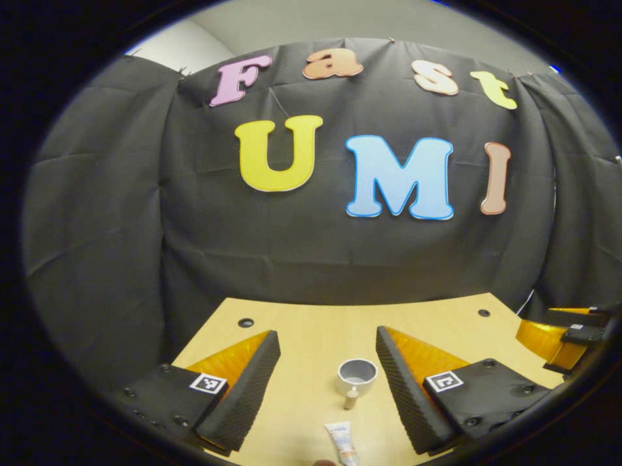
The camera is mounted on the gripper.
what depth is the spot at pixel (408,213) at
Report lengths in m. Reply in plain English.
From the lens, the spot at pixel (408,213) is about 0.566 m away.

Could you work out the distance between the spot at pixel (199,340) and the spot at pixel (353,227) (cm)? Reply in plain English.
As the crow flies, the spot at pixel (199,340) to the spot at pixel (353,227) is 60.3 cm.

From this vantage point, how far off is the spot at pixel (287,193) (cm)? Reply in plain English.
The spot at pixel (287,193) appears at a camera distance of 61.8 cm.

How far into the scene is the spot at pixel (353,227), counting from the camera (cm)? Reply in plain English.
In this image, the depth of the spot at pixel (353,227) is roughly 60.9 cm.

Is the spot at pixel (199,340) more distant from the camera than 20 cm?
yep

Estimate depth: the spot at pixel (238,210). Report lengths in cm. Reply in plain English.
The spot at pixel (238,210) sits 66.2 cm from the camera.

